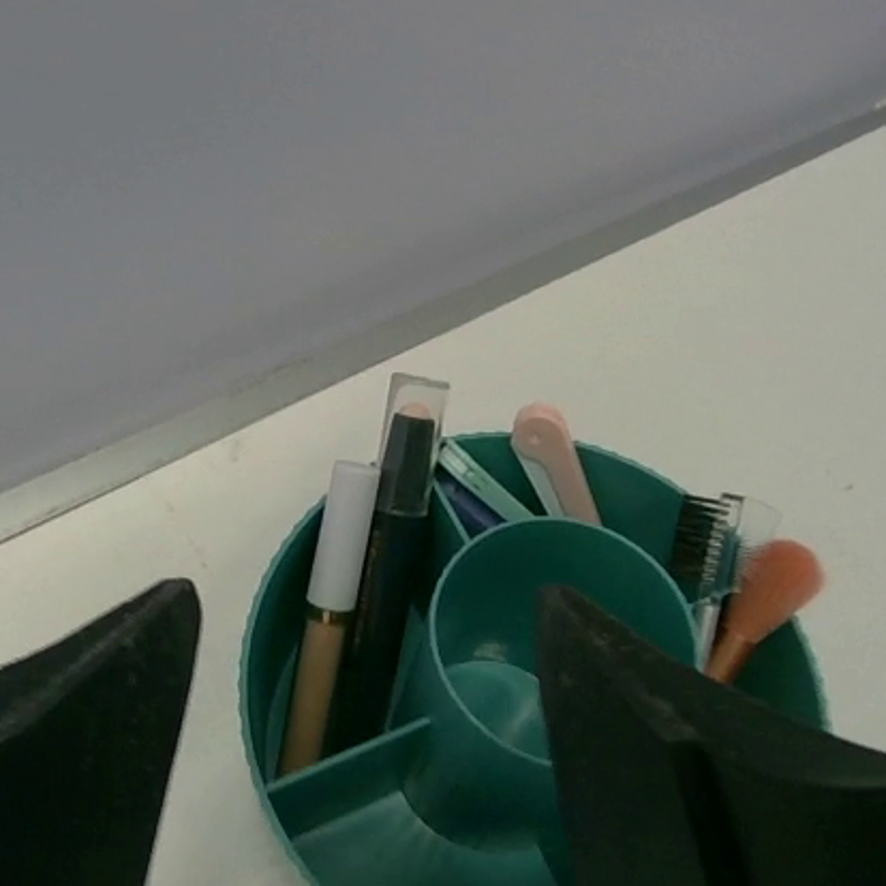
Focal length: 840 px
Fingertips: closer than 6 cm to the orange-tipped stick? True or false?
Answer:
False.
